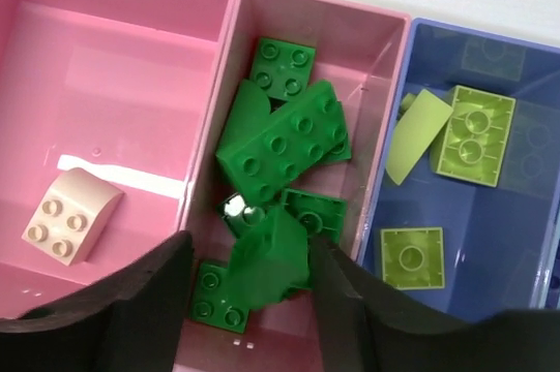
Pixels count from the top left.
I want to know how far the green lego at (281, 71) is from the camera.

21.6 cm

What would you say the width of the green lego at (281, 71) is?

3.0 cm

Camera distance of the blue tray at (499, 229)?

19.8 cm

